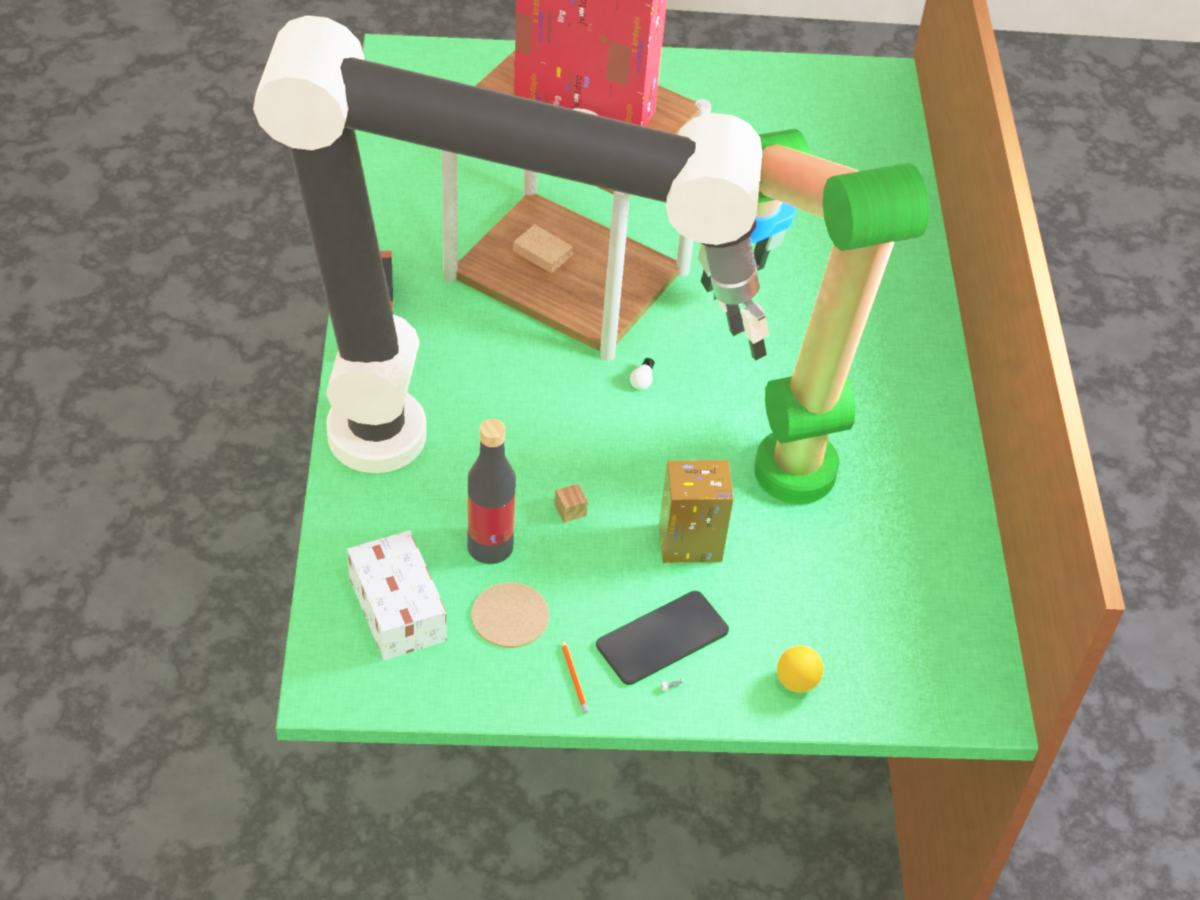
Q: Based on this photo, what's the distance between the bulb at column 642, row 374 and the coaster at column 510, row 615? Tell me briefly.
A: About 0.43m, straight-line.
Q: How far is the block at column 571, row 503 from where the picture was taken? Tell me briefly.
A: 2.40m, roughly.
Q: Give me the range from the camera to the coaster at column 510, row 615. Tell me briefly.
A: Maybe 2.31m.
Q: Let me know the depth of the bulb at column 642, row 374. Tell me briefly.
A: Somewhere near 2.55m.
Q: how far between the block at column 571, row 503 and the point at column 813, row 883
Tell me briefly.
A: Straight line: 0.92m.
